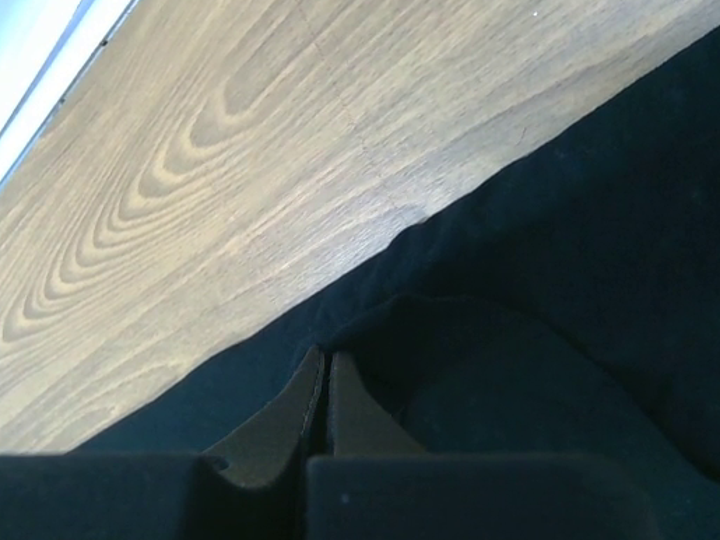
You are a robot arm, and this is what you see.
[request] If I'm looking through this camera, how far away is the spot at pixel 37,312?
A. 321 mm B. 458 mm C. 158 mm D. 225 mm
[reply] A
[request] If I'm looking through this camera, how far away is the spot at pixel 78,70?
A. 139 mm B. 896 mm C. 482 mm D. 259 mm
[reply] D
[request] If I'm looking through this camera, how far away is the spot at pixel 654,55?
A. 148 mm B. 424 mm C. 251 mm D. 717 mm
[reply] A
